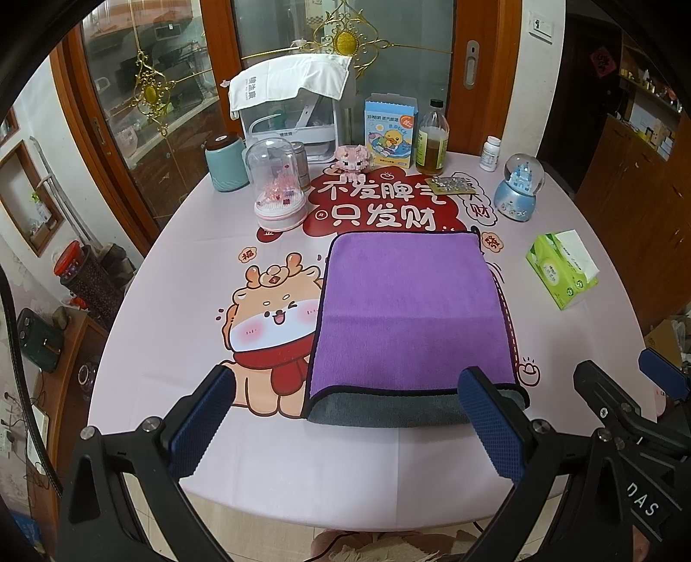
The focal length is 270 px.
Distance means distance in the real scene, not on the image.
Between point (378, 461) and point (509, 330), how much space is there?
27.5 centimetres

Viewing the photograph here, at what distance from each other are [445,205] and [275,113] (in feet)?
1.551

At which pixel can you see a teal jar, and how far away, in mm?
[226, 162], 540 mm

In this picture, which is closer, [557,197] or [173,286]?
[173,286]

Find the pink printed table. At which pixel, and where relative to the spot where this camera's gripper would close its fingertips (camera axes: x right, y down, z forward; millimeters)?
[173, 281], offset (-334, -57, 314)

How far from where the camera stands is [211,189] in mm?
627

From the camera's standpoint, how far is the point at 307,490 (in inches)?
9.84

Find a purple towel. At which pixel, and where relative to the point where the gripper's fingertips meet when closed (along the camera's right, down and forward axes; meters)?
[410,307], offset (0.100, -0.013, 0.254)

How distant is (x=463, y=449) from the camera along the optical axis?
266 mm

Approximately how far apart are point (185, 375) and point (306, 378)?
0.191 meters

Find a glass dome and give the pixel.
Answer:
[281,190]

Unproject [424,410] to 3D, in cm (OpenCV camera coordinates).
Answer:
(9.6, 13.9, 28.4)

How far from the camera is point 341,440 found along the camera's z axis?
28.6 cm

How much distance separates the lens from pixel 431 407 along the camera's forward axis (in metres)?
0.285

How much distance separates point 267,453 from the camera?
27.7 cm

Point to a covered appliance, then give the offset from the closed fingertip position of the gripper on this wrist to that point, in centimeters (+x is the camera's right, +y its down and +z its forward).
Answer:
[294, 108], offset (-12.1, -48.5, 39.9)

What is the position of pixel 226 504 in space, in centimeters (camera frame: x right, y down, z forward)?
(-14.9, 26.8, 23.2)

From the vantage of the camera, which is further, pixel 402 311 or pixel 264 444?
pixel 402 311

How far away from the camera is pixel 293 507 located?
23.6cm

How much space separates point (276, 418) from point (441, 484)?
224mm

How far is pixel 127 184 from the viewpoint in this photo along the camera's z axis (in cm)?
85.5
